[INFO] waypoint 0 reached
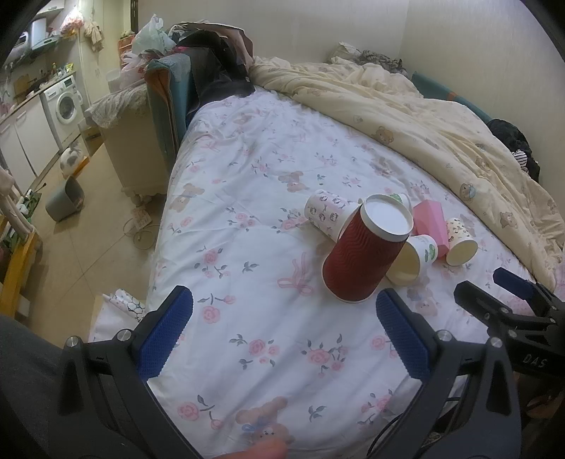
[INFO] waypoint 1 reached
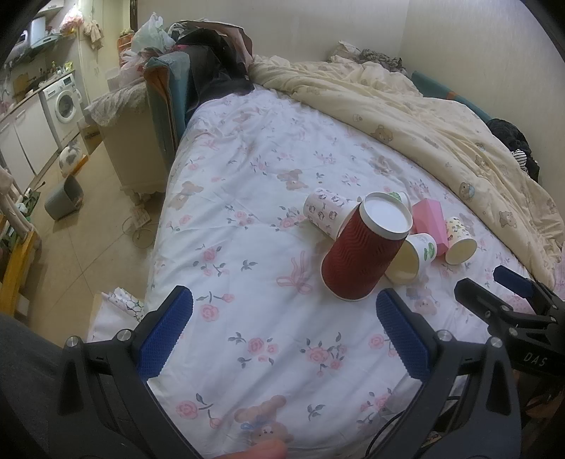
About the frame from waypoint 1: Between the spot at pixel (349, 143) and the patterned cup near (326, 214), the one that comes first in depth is the patterned cup near (326, 214).
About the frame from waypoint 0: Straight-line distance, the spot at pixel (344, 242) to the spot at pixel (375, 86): 43.6 inches.
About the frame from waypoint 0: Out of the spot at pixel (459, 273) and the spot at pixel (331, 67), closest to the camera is the spot at pixel (459, 273).
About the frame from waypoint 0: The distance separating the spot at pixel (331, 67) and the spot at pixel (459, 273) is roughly 49.9 inches.
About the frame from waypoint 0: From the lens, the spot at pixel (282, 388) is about 6.9 inches away.
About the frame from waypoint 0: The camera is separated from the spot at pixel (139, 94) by 20.1 inches.
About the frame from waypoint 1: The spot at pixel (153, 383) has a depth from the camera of 5.6 inches.
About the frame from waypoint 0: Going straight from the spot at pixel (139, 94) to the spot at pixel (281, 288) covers 29.6 inches.
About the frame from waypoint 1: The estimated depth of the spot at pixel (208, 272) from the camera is 10.1 inches.
